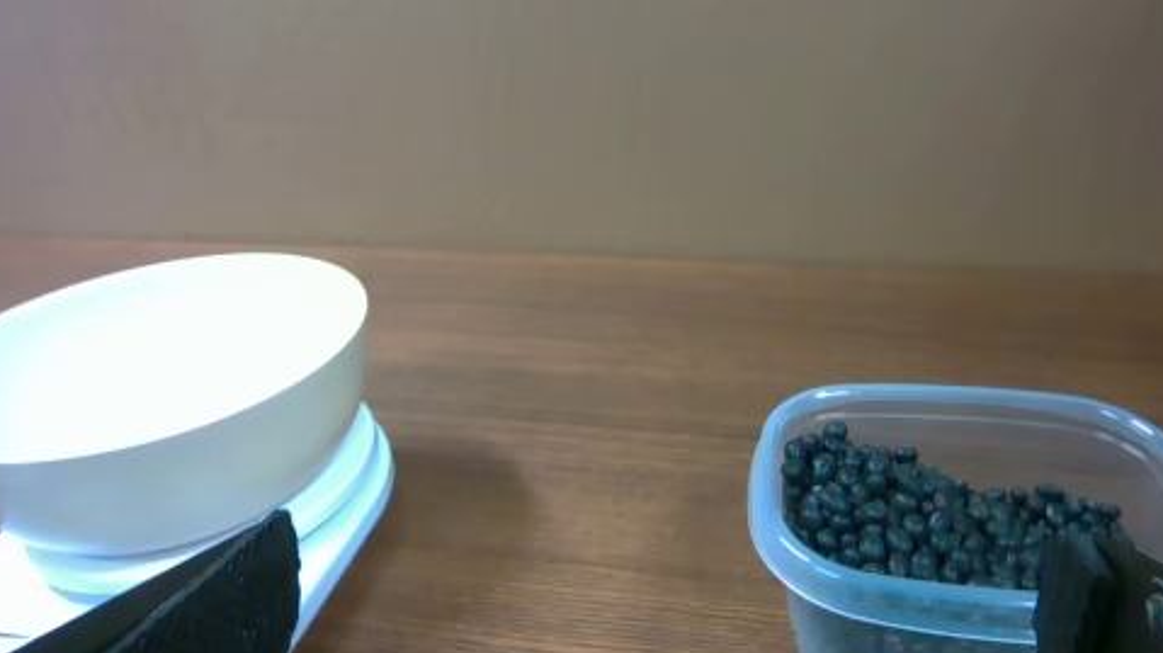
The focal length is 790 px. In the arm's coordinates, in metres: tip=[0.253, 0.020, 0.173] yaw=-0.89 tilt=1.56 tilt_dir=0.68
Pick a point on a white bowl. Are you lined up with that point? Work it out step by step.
White bowl: at (137, 409)
Spot straight below the gripper: below the image
Offset right in the image: about -0.264 m
Offset up in the image: about 0.236 m
Image right, in the arm's axes = (cos(yaw), sin(yaw)) = (cos(-0.89), sin(-0.89)) = (0.629, -0.777)
Image up, in the arm's axes = (-sin(yaw), cos(yaw)) = (0.777, 0.629)
Move = offset right * image right + offset up * image up = -0.264 * (0.629, -0.777) + 0.236 * (0.777, 0.629) = (0.017, 0.354) m
Goal = tip + move = (0.253, 0.020) + (0.017, 0.354) = (0.270, 0.374) m
Distance to move = sqrt(0.017^2 + 0.354^2) = 0.354 m
Lined up (within 0.02 m)? 0.354 >= 0.02, so no
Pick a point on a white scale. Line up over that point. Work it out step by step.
White scale: at (18, 591)
Spot straight below the gripper: below the image
Offset right in the image: about -0.262 m
Offset up in the image: about 0.149 m
Image right, in the arm's axes = (cos(yaw), sin(yaw)) = (cos(-0.89), sin(-0.89)) = (0.629, -0.777)
Image up, in the arm's axes = (-sin(yaw), cos(yaw)) = (0.777, 0.629)
Move = offset right * image right + offset up * image up = -0.262 * (0.629, -0.777) + 0.149 * (0.777, 0.629) = (-0.049, 0.297) m
Goal = tip + move = (0.253, 0.020) + (-0.049, 0.297) = (0.204, 0.317) m
Distance to move = sqrt((-0.049)^2 + 0.297^2) = 0.301 m
Lined up before moving (within 0.02 m)? 0.301 >= 0.02, so no
